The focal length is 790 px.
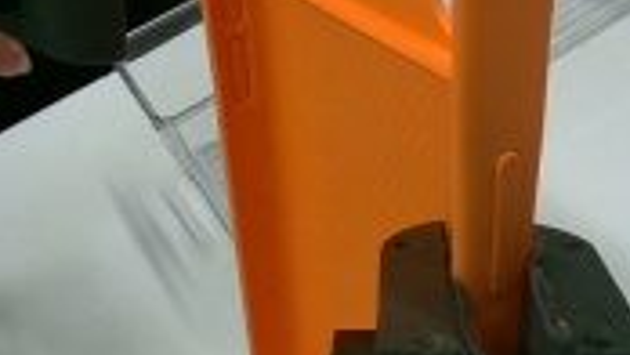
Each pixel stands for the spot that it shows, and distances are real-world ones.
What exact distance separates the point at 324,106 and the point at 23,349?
0.298m

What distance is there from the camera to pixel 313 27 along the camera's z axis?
10.6 centimetres

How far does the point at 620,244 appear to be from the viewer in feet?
0.920

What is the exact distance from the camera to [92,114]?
518mm

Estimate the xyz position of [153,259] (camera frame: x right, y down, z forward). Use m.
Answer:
(-0.074, 0.039, 0.379)

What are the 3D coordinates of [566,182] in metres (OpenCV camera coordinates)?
(0.104, 0.002, 0.317)

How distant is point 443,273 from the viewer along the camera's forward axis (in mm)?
77

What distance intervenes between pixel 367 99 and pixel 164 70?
1.327ft

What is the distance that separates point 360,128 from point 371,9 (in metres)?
0.016

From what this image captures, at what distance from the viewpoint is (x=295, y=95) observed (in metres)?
0.118

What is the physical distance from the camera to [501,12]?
0.065 metres

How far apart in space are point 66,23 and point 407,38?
0.082m

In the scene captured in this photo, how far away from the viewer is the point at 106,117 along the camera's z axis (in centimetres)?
50.5

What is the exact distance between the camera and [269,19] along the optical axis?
11.5cm

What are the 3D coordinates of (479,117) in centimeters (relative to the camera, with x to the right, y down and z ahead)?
(1.4, -0.5, 6.7)

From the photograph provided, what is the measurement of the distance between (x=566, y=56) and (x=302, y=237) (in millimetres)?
285

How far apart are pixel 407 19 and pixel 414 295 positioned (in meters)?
0.032

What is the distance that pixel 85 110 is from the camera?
1.721 feet
